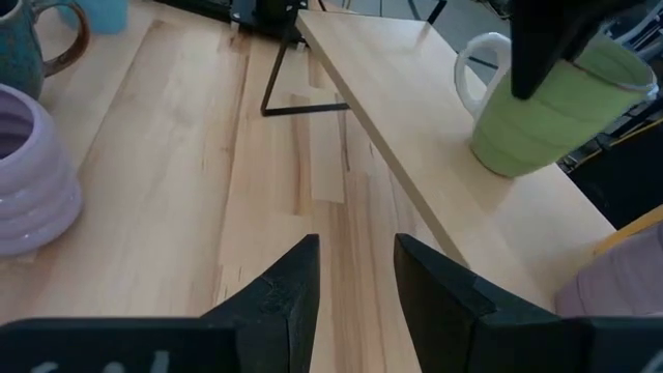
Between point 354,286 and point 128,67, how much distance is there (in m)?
0.37

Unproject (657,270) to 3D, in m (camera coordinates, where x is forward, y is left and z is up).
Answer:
(0.168, -0.166, -0.041)

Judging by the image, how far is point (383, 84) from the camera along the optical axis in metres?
0.31

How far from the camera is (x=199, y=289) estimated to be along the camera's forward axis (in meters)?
0.29

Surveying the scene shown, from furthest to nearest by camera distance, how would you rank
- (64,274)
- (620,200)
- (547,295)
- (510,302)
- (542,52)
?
1. (620,200)
2. (64,274)
3. (547,295)
4. (542,52)
5. (510,302)

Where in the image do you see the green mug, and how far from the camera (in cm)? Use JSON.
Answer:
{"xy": [544, 114], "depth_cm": 23.4}

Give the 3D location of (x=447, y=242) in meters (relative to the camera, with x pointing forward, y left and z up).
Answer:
(0.238, -0.083, -0.038)

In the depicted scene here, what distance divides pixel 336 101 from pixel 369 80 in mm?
209

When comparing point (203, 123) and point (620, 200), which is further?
point (620, 200)

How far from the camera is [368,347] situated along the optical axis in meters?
0.32

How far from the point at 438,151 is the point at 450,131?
0.04m

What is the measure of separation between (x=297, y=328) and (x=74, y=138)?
0.37 meters

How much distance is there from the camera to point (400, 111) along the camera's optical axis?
0.30 meters

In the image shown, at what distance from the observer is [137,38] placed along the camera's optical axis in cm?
44.0

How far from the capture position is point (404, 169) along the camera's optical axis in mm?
259

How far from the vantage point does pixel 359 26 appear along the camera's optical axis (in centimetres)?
36.1

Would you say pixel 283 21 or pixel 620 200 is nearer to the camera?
pixel 283 21

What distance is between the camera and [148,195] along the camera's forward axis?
324mm
